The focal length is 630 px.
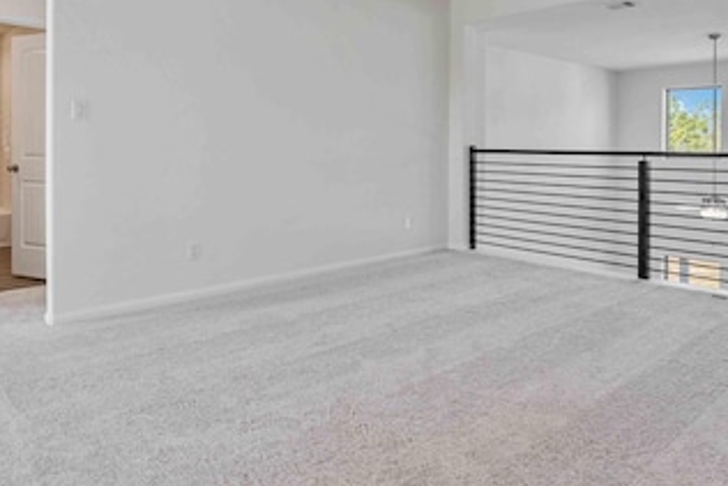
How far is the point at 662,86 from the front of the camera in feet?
32.3

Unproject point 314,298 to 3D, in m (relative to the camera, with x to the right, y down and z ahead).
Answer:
(-0.32, 0.35, 4.36)

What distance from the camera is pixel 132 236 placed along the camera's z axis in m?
4.10

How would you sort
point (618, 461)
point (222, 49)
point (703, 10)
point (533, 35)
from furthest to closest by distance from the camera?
point (533, 35) → point (703, 10) → point (222, 49) → point (618, 461)

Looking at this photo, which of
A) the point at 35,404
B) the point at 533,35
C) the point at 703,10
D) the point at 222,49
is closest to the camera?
the point at 35,404

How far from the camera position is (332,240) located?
5.27m

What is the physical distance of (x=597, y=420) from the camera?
244 centimetres

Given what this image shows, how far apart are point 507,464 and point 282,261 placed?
119 inches

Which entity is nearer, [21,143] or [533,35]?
[21,143]

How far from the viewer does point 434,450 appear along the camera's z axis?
7.39ft

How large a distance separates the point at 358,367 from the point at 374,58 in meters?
3.21

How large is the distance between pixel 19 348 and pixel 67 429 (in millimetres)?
1153

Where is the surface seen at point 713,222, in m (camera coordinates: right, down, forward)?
(5.21, -0.33, 9.17)

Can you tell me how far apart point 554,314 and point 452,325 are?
68 cm

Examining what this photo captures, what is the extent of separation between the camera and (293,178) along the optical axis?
4.92 metres

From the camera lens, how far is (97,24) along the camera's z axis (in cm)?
379

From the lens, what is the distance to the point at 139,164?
13.4 ft

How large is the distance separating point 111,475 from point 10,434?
566 millimetres

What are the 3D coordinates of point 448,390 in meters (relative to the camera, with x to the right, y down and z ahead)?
(0.36, 0.60, 2.76)

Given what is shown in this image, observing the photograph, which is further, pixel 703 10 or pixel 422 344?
pixel 703 10

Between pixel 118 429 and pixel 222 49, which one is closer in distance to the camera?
pixel 118 429

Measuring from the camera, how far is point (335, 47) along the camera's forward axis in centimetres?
505

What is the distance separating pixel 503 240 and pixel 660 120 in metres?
5.30
